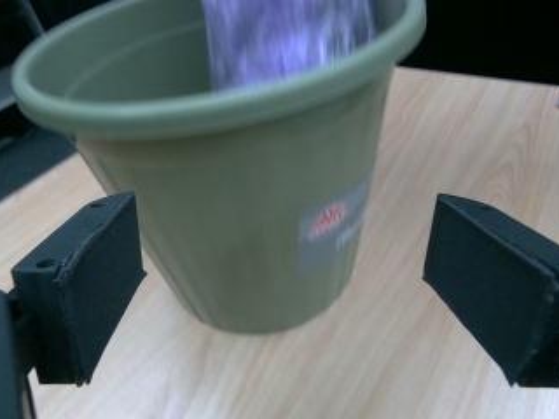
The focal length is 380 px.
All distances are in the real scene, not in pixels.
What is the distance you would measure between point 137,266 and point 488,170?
1.244ft

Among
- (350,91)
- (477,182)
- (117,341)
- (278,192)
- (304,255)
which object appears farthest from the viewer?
(477,182)

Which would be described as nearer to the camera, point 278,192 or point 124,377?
point 278,192

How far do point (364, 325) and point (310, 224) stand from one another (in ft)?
0.378

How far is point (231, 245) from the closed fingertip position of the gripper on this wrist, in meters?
0.092

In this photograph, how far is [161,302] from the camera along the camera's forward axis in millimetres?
307

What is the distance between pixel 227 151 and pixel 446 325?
21.1cm

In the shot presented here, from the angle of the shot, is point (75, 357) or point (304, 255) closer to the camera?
point (75, 357)

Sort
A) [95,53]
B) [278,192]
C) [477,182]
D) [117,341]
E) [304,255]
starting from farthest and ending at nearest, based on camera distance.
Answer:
[477,182]
[117,341]
[95,53]
[304,255]
[278,192]

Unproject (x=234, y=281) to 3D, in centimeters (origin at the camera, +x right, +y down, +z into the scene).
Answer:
(-2.7, 4.4, 22.9)

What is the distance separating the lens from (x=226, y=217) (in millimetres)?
184

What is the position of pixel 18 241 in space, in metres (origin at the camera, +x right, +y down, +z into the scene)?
(-0.277, 0.034, 0.381)

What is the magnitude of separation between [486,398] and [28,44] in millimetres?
2298

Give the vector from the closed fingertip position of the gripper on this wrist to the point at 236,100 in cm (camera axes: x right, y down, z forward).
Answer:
(-1.6, -4.5, 1.6)

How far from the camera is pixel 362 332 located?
27.4 centimetres

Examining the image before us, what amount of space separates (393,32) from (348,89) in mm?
35

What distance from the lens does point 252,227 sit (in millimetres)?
192

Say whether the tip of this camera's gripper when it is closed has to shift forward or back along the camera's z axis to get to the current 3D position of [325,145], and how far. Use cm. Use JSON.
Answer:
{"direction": "forward", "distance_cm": 5.5}

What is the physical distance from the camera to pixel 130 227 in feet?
0.307

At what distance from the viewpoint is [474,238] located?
0.274 feet

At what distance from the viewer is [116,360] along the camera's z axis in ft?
0.897

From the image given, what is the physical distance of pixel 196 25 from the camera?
11.47 inches

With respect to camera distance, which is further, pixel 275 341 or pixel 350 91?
pixel 275 341

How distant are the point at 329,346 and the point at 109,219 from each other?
220 mm

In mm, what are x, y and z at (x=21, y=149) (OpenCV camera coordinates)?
(-1294, -303, 1806)

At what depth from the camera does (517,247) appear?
2.94 inches

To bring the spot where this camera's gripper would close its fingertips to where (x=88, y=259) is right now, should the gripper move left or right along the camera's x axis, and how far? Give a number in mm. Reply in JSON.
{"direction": "left", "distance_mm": 39}
